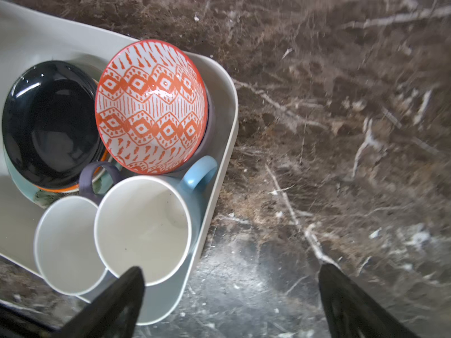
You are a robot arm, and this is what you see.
From the hand's current position, the red-patterned bowl @ 151,97 is to the left.
Ignoring sideways offset, the red-patterned bowl @ 151,97 is ahead of the fingertips along the gripper's pointing direction by 6.3 in.
